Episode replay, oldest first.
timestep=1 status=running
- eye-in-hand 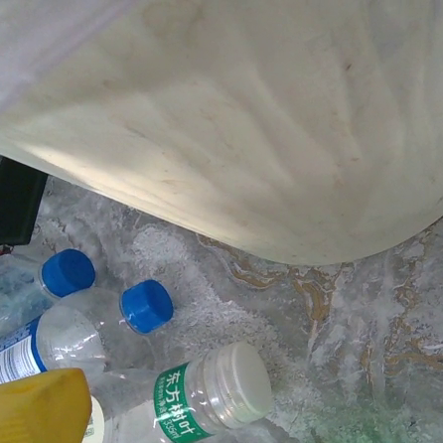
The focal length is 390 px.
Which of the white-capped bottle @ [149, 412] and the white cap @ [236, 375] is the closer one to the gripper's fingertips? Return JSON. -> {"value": "white cap"}
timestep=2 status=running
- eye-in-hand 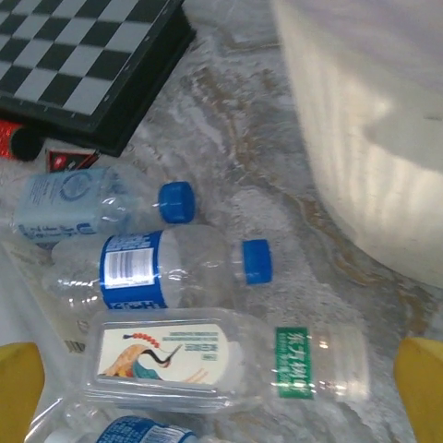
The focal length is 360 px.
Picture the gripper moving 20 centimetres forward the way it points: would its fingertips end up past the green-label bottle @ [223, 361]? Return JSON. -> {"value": true}
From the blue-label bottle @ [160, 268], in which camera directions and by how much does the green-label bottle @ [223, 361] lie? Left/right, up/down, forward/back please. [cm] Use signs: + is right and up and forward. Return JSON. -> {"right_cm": 4.0, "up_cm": -4.5, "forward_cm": -3.7}
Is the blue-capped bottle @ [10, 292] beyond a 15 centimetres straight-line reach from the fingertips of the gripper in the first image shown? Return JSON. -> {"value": true}
